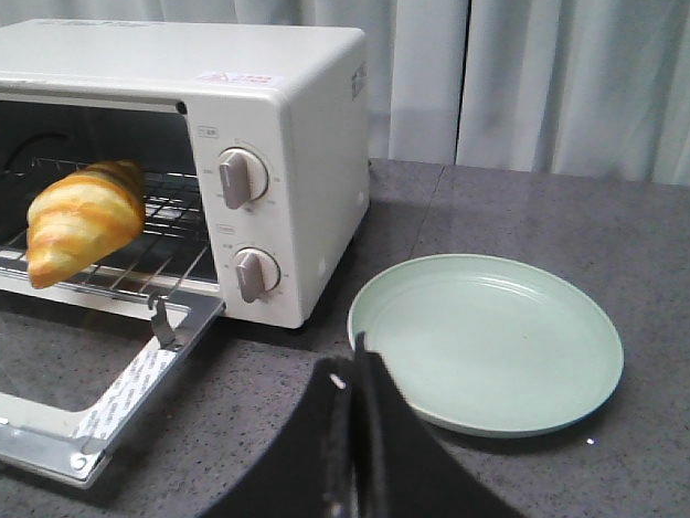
green plate pixel: <487, 341>
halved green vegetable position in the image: not in the image
